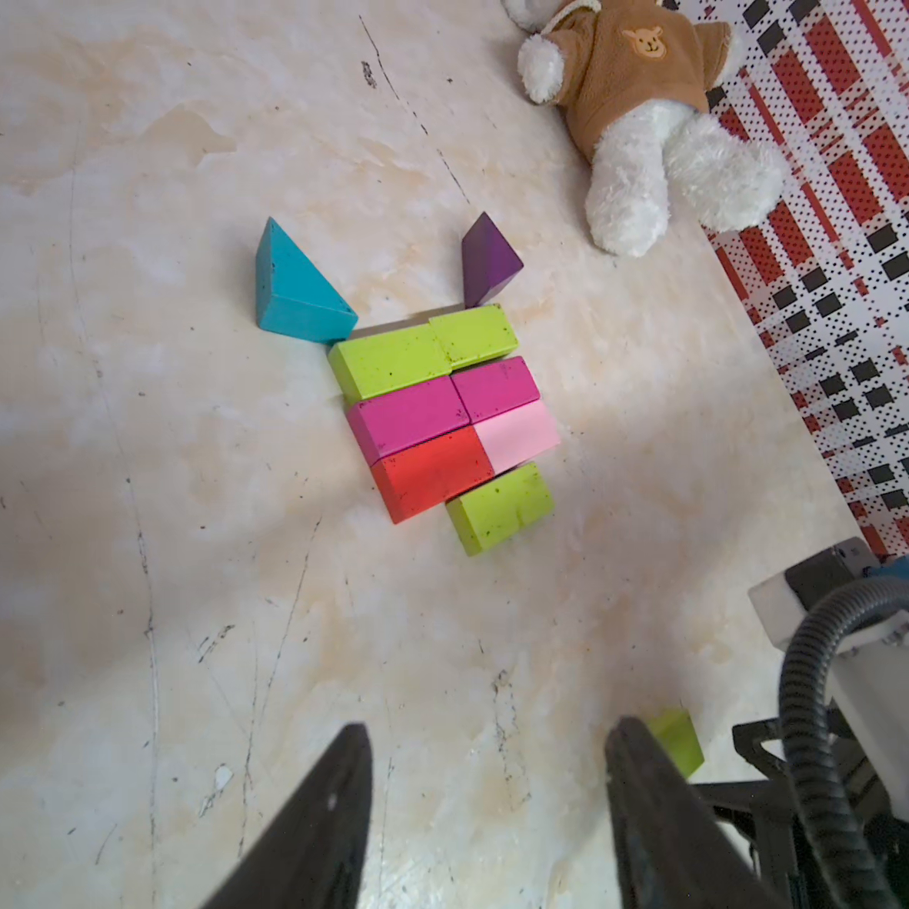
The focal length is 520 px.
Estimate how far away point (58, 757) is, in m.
0.166
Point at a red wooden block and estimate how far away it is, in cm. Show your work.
Location: (437, 469)
Opposite edges: (420, 444), (445, 502)
Apparent size = sqrt((445 - 420)**2 + (502 - 444)**2) = 63 px
True size ~ 3.0 cm
Distance from the camera = focal length * true size / apparent size = 520 * 3.0 / 63 = 24.8 cm
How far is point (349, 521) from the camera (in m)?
0.246
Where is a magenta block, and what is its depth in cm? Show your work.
Location: (397, 421)
Opposite edges: (396, 392), (419, 443)
Apparent size = sqrt((419 - 396)**2 + (443 - 392)**2) = 56 px
True size ~ 2.7 cm
Distance from the camera = focal length * true size / apparent size = 520 * 2.7 / 56 = 25.1 cm
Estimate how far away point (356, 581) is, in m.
0.239
